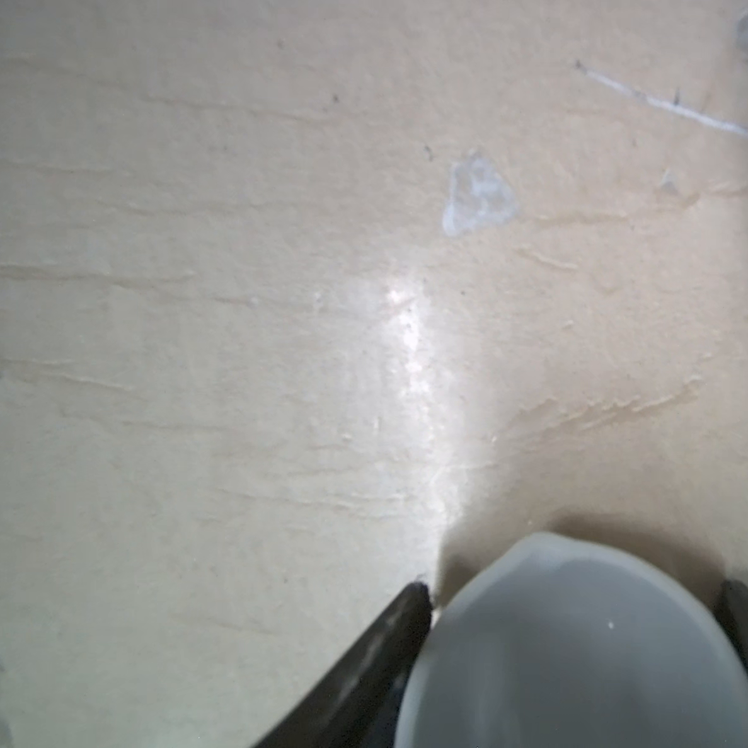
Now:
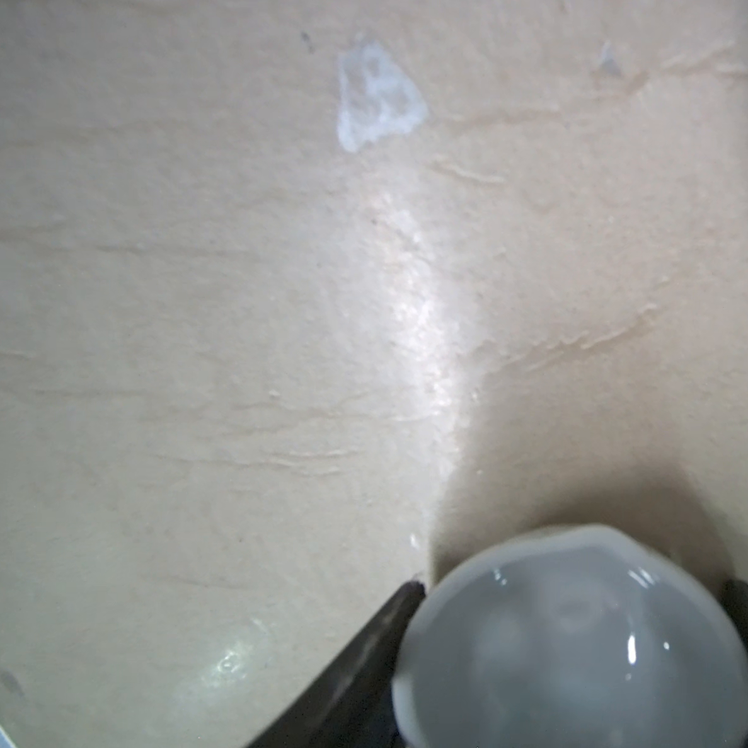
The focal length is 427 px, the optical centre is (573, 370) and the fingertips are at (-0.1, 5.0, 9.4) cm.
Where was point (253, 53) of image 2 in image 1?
[382, 158]
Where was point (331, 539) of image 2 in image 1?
[375, 584]
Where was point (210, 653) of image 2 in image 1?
[226, 706]
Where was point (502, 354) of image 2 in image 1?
[561, 412]
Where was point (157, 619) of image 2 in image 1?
[180, 664]
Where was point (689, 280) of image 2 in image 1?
[729, 357]
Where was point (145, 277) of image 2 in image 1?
[251, 326]
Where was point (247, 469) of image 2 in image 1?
[306, 508]
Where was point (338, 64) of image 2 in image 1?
[450, 170]
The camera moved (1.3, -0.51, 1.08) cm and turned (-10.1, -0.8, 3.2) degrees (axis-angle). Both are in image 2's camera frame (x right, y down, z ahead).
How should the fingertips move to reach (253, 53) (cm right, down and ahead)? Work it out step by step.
In image 1: (382, 158)
Lens distortion: small
Without the rotation = (382, 158) rotated by (10.1, 0.8, -3.2) degrees = (353, 69)
Disparity in x = 353 - 253 = 100 px
Pixels from centre = 353 - 573 = -220 px
Depth = (focal length * move right - pixels from centre * move ahead) / disparity = (427 * 1.3 - (-220) * 1.08) / 100 = (555.1 - (-237.6)) / 100 = 792.7 / 100 = 7.9 cm
Right of the camera ≈ -6.0 cm
Down from the camera ≈ -5.5 cm
From the fingertips = (right, down, depth) - fingertips = (-6.0, -5.5, 7.9) - (-0.1, 5.0, 9.4) = (-5.9, -10.5, -1.5) cm
Between the fingers? no
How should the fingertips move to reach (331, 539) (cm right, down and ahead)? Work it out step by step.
In image 1: (375, 584)
Lens distortion: small
Without the rotation = (375, 584) rotated by (10.1, 0.8, -3.2) degrees = (405, 505)
Disparity in x = 405 - 331 = 74 px
Pixels from centre = 405 - 573 = -168 px
Depth = (focal length * move right - pixels from centre * move ahead) / disparity = (427 * 1.3 - (-168) * 1.08) / 74 = (555.1 - (-181.44)) / 74 = 736.54 / 74 = 10.0 cm
Right of the camera ≈ -5.7 cm
Down from the camera ≈ 3.7 cm
From the fingertips = (right, down, depth) - fingertips = (-5.7, 3.7, 10.0) - (-0.1, 5.0, 9.4) = (-5.6, -1.3, 0.6) cm
Between the fingers? no
